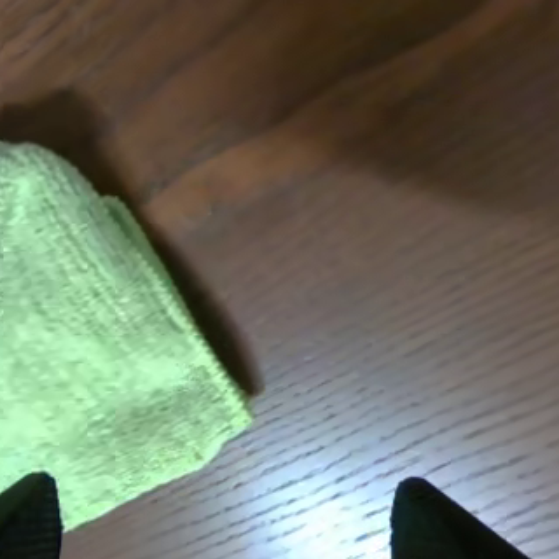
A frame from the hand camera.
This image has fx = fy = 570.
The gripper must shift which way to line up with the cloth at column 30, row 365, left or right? left
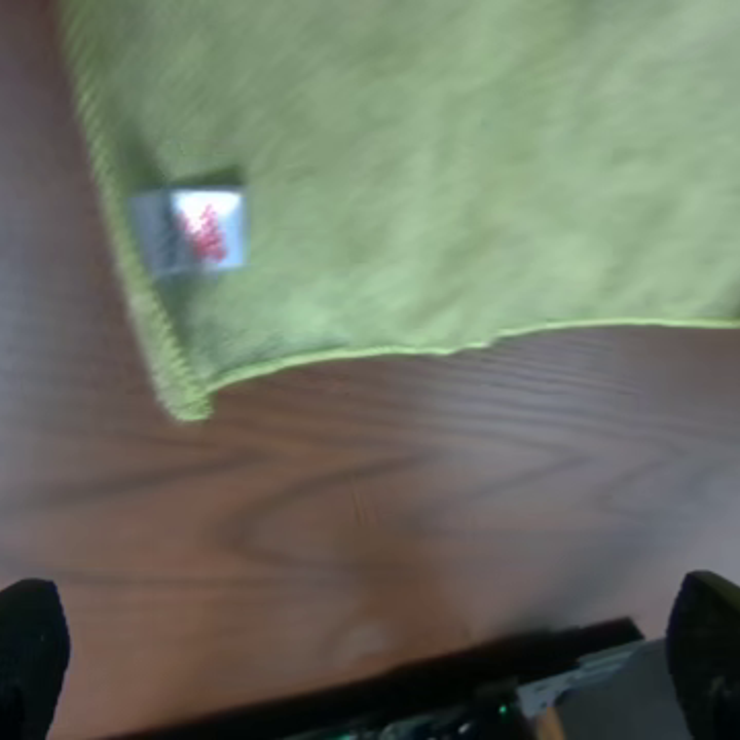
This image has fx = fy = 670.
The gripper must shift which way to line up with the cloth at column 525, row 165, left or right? right
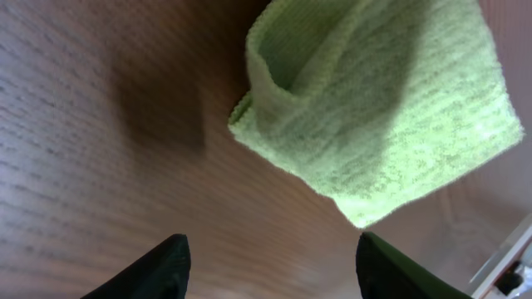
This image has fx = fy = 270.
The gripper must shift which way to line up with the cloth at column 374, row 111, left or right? right
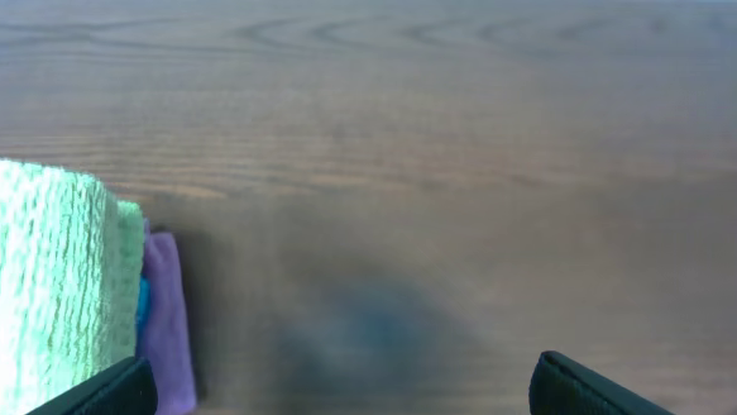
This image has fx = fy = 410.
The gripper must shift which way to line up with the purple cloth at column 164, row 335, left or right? left
